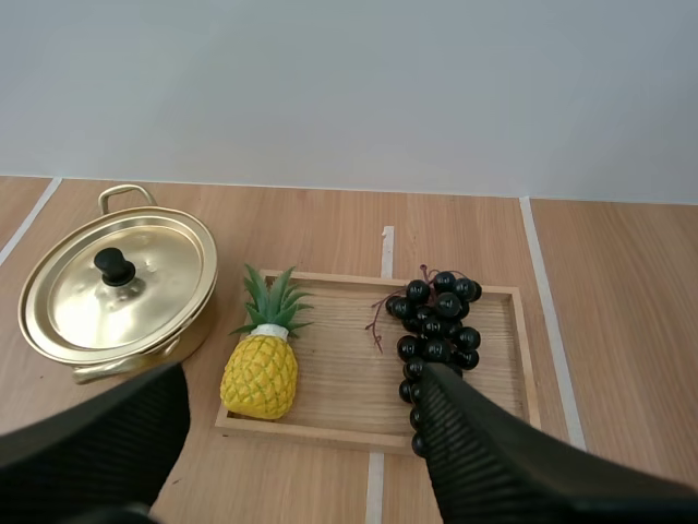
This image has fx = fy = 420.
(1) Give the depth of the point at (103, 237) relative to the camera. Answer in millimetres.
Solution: 411 mm
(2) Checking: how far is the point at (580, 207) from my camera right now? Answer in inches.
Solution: 20.0 in
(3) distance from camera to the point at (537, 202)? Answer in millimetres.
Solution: 515 mm
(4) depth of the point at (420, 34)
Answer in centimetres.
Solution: 37.5 cm
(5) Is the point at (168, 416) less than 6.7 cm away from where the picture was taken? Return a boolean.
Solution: False
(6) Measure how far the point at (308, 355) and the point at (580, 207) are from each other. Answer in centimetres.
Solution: 37.0 cm
